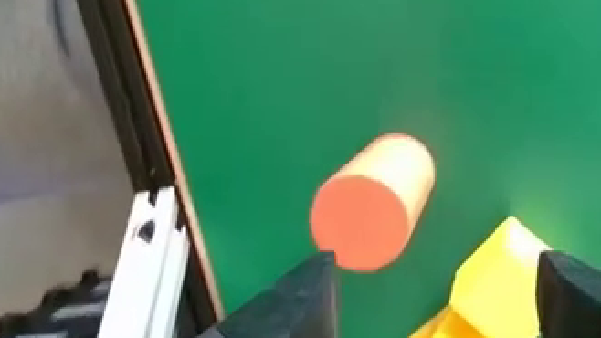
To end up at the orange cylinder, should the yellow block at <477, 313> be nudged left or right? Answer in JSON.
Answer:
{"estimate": "left"}
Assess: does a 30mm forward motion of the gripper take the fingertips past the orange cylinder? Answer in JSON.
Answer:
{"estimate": false}
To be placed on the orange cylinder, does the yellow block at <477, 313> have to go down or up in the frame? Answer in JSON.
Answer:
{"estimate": "up"}
